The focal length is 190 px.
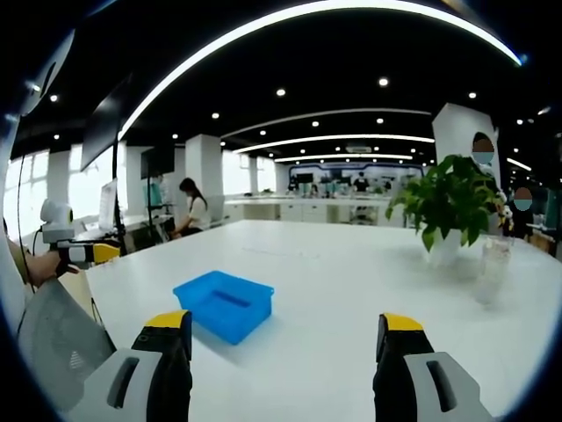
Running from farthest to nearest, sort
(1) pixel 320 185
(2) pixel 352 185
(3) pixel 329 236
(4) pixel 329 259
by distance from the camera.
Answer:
(1) pixel 320 185, (2) pixel 352 185, (3) pixel 329 236, (4) pixel 329 259

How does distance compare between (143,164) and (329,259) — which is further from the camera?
(143,164)

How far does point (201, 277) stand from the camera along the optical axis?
0.362 metres

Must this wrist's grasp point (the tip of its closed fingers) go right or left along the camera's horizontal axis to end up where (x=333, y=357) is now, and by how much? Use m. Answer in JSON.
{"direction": "right", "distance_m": 0.066}

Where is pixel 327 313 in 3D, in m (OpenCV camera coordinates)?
(0.083, 0.166, 0.315)

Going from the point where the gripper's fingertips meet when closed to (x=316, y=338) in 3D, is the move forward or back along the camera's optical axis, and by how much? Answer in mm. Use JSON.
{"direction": "forward", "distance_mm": 127}

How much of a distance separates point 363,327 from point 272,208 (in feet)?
13.049

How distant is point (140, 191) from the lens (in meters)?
3.418

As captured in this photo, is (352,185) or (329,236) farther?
(352,185)

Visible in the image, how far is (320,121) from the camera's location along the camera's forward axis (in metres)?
3.949

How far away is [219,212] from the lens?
98.40 inches

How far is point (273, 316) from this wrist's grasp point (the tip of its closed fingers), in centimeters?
22.0

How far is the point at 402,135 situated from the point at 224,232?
483.3 centimetres

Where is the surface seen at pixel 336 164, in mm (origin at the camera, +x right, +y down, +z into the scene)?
(1566, -1785, 5123)

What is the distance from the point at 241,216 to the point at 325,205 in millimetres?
1553

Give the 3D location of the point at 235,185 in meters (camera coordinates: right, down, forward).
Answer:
(-1.467, -1.228, 5.450)

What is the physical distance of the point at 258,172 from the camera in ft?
17.945

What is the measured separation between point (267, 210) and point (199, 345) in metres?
3.834

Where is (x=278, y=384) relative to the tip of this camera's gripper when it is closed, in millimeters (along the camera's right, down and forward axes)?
(-10, 136, 42)

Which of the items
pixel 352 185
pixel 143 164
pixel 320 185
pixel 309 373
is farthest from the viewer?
pixel 320 185

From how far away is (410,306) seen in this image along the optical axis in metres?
0.286

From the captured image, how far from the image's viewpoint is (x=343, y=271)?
49.0 centimetres

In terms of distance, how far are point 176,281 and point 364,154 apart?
17.939 feet

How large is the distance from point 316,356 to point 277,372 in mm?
61

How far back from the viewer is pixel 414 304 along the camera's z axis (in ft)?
0.948

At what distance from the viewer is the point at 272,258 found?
0.606m

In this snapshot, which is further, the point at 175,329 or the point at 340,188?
the point at 340,188
